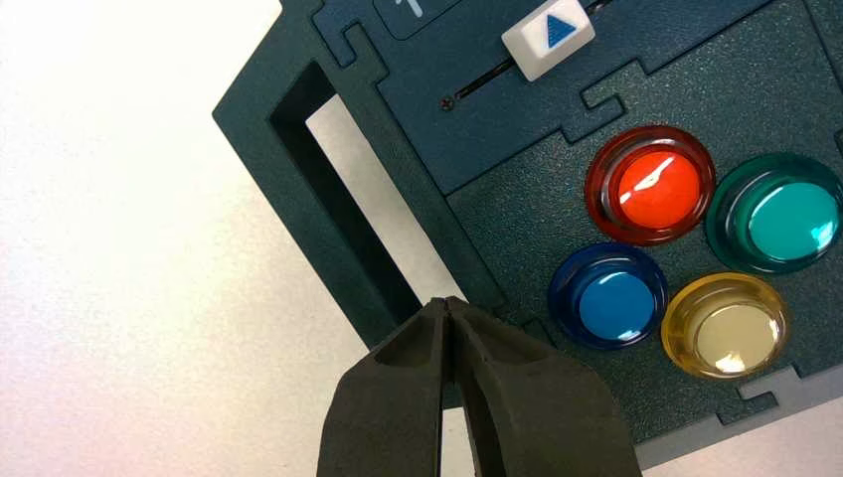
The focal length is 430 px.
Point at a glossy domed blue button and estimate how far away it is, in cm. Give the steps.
Position in the image: (606, 293)
Edges: (607, 243), (607, 348)
Size in pixels = 348 - 243 = 105 px
Physical size ≈ 2.9 cm
Depth = focal length · physical size / size in pixels = 430 · 2.9 / 105 = 11.9 cm
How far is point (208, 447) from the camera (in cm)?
25.0
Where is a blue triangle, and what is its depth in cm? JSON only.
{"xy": [563, 29], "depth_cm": 9.9}
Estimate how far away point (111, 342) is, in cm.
23.3
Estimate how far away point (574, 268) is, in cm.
11.7
